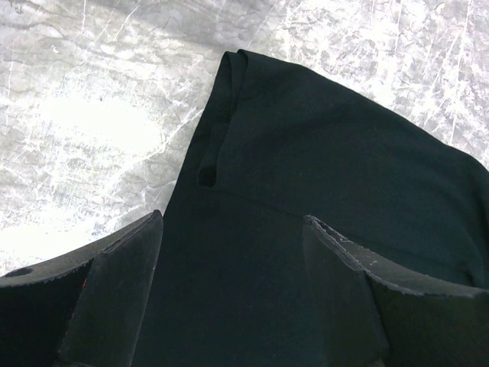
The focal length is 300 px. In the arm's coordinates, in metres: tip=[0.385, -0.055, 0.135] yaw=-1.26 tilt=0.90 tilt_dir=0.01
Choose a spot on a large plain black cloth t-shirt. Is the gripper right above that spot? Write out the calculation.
Large plain black cloth t-shirt: pixel (289, 145)
Where the gripper would land: (190, 201)
Gap right in the image ≈ 0.092 m
Gap up in the image ≈ 0.051 m
Image right, in the arm's axes = (cos(yaw), sin(yaw)) = (cos(-1.26), sin(-1.26)) = (0.306, -0.952)
Image up, in the arm's axes = (-sin(yaw), cos(yaw)) = (0.952, 0.306)
Move = gap right * image right + gap up * image up = 0.092 * (0.306, -0.952) + 0.051 * (0.952, 0.306) = (0.077, -0.072) m
New position = tip + move = (0.385, -0.055) + (0.077, -0.072) = (0.462, -0.127) m
Distance to move = sqrt(0.077^2 + (-0.072)^2) = 0.105 m
Lined up (within 0.02 m)? 0.105 >= 0.02, so no
